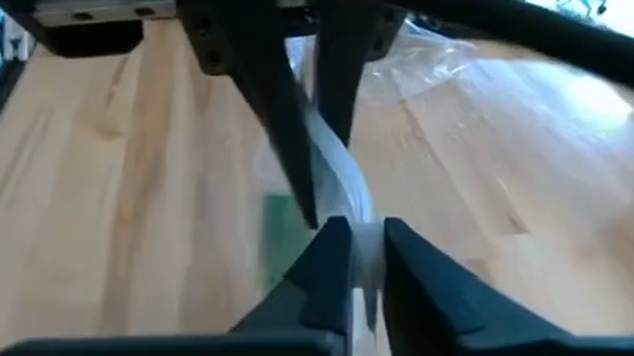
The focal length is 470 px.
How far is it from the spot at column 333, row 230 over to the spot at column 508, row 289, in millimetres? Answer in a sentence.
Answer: The straight-line distance between the spot at column 333, row 230 and the spot at column 508, row 289 is 271 mm.
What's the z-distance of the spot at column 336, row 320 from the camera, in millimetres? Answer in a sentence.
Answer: The estimated depth of the spot at column 336, row 320 from the camera is 63 mm.
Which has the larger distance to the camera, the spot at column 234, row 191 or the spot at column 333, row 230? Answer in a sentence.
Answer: Of the spot at column 234, row 191 and the spot at column 333, row 230, the more remote from the camera is the spot at column 234, row 191.
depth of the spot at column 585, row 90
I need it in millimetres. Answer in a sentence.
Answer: In camera coordinates, the spot at column 585, row 90 has a depth of 576 mm.
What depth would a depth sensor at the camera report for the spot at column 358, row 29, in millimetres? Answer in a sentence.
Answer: The spot at column 358, row 29 is at a depth of 144 mm.
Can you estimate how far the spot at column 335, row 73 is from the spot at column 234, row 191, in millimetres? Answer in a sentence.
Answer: The spot at column 234, row 191 and the spot at column 335, row 73 sit about 220 mm from each other.
